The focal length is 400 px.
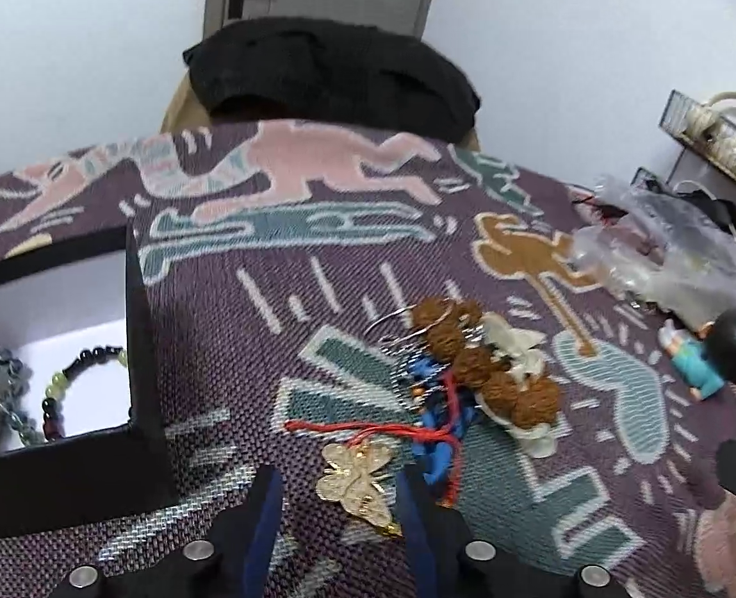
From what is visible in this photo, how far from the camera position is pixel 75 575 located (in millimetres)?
49

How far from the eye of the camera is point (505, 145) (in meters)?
1.17

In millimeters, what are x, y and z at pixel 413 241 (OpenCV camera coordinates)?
(35, -45, 305)

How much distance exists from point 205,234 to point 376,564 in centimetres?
23.4

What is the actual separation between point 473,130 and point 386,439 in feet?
1.95

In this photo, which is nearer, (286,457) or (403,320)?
(286,457)

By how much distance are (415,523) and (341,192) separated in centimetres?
30.7

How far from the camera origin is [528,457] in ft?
0.57

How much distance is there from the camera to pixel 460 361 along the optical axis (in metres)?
0.17

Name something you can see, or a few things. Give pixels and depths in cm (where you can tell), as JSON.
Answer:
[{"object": "big purple cloth", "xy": [268, 286], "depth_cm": 23.2}, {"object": "gold butterfly", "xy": [359, 482], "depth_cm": 14.4}, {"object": "black box", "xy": [38, 492], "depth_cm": 8.2}, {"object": "black coat", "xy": [333, 75], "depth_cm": 55.0}, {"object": "white wall", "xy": [45, 56]}]

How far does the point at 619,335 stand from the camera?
28.2 centimetres

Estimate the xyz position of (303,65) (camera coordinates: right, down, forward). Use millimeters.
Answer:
(-86, -360, 518)

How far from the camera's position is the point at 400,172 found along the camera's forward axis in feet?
1.34

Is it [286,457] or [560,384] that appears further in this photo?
[560,384]

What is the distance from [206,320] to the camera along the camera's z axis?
0.658ft

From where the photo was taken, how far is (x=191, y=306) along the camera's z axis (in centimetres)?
20.7

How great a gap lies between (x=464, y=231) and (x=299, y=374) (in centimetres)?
21.5
